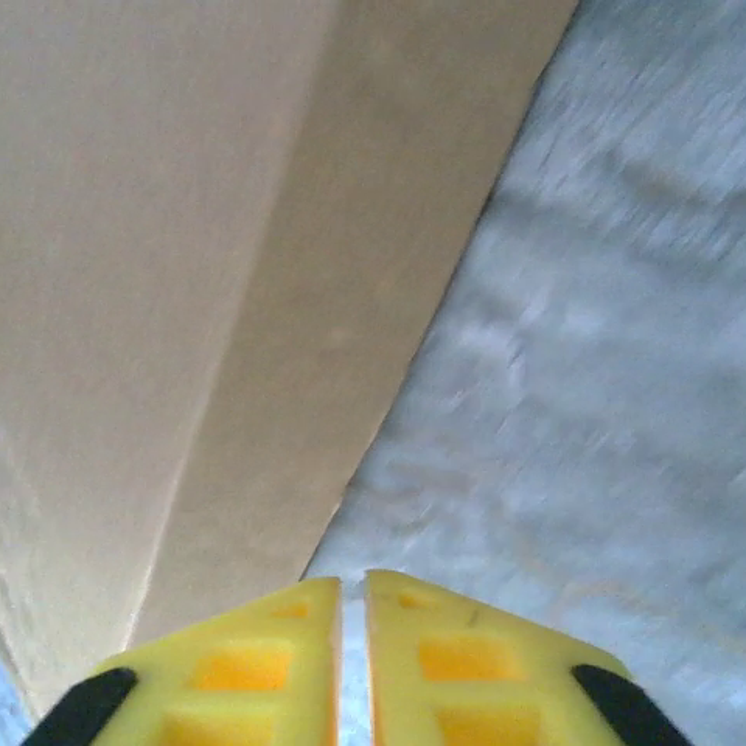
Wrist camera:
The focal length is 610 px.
To aim straight at the cardboard at (201, 210), how far up or down in the gripper's frame should the gripper travel?
(a) up: 0.054 m
(b) down: 0.054 m
Answer: (a)
In which lateral direction, left or right, does the cardboard at (201, 210) sit relative to the gripper?
(a) left
(b) right
Answer: (a)
So how far away from us is the cardboard at (201, 210) in this picture?
(a) 0.100 m
(b) 0.169 m
Answer: (a)
